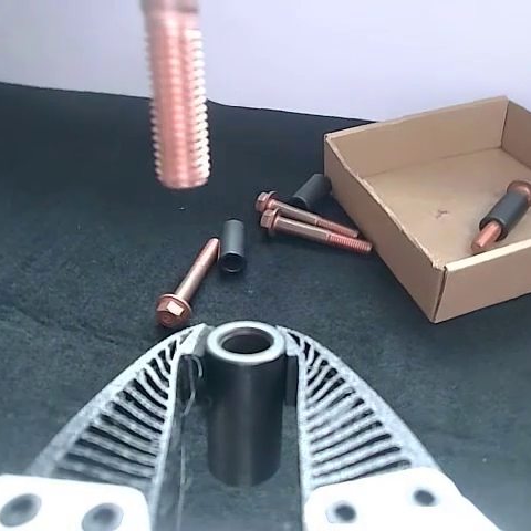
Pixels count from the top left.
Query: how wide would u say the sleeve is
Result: 1.9 cm.
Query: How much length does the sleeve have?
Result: 4.2 cm.
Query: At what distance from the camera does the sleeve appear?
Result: 12.0 cm.
